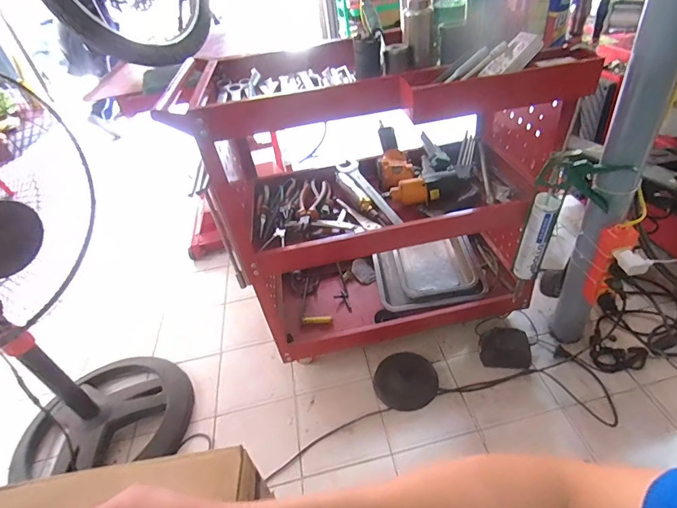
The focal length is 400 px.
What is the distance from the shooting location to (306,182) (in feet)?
3.375

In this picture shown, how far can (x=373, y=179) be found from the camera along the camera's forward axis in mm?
1013

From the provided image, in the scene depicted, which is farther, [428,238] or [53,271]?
[53,271]

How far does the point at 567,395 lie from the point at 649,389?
183 mm

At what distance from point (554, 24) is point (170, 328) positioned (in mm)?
1230

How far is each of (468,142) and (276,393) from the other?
83.2 centimetres

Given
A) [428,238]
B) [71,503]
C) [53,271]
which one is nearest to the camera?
[71,503]

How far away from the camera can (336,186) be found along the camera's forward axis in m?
1.004

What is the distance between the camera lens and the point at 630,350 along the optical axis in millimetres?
897

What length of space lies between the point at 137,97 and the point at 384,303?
785mm

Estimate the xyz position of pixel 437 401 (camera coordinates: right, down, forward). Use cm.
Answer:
(23.9, 35.2, 93.1)

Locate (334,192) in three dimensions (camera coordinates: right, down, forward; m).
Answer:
(-0.008, -0.156, 1.001)

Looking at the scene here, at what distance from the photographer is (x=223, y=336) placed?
1.176 meters

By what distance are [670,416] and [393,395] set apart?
591mm

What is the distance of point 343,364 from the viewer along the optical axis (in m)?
1.042

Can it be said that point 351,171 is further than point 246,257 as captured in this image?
Yes

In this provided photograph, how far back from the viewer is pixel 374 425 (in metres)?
0.905

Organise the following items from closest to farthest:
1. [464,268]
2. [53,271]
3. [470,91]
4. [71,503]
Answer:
[71,503] → [470,91] → [464,268] → [53,271]

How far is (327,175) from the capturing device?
3.368 feet

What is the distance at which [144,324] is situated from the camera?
1277mm

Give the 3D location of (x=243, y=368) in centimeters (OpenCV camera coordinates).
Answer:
(-25.4, 31.1, 108.9)

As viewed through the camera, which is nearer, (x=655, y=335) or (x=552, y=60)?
(x=552, y=60)

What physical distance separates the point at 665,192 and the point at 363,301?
76.1 centimetres
